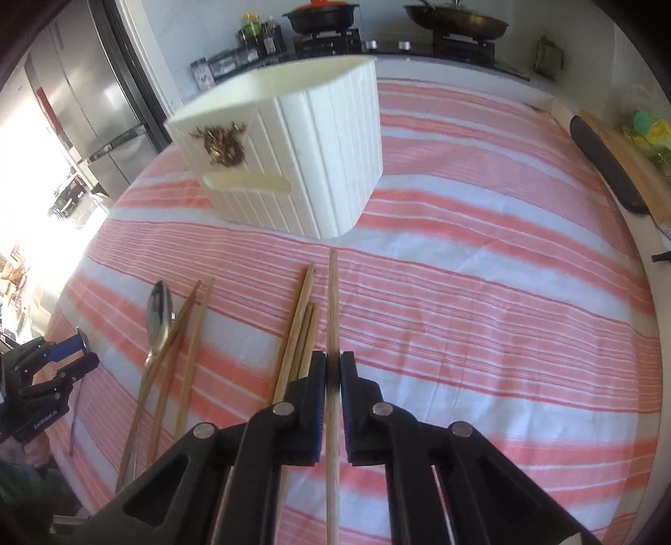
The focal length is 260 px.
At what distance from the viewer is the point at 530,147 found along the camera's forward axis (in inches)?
9.64

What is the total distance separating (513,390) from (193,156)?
0.974 feet

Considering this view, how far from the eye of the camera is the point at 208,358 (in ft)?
0.57

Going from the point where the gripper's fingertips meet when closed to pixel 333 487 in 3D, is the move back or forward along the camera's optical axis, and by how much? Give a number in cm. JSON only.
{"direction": "back", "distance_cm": 2.9}

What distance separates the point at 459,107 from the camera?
12.56 inches

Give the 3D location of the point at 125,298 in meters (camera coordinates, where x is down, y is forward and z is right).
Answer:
(0.010, 0.225, -0.235)

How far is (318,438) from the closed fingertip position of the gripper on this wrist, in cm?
6.1

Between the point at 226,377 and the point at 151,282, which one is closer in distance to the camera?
the point at 226,377

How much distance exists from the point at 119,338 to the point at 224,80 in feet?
2.64

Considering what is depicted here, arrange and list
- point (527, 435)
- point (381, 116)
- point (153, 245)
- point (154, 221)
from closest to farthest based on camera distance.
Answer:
point (527, 435), point (153, 245), point (154, 221), point (381, 116)

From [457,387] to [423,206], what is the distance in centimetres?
15.4

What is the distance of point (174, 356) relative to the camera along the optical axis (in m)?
0.18

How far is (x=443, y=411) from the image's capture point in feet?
0.44

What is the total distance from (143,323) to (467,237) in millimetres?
308

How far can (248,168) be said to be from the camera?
16.5 centimetres

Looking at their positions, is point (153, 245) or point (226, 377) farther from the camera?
point (153, 245)

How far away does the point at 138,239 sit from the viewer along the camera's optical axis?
273 mm

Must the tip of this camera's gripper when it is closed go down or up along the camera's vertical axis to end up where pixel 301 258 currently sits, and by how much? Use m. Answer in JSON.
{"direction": "up", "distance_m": 0.062}

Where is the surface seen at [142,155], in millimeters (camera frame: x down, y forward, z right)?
(-547, 732, -768)

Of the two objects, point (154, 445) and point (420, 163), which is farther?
point (420, 163)

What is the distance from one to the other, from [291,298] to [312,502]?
0.14 metres

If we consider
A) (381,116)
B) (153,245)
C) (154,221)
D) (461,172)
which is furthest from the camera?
(381,116)

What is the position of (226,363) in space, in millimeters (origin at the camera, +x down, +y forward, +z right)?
(53, 171, -76)

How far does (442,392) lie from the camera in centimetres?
13.9

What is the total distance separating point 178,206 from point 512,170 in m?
0.42

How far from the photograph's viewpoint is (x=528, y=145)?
24.8cm

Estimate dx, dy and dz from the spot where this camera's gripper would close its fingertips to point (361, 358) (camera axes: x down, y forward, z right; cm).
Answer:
(0.7, 3.0, 1.8)
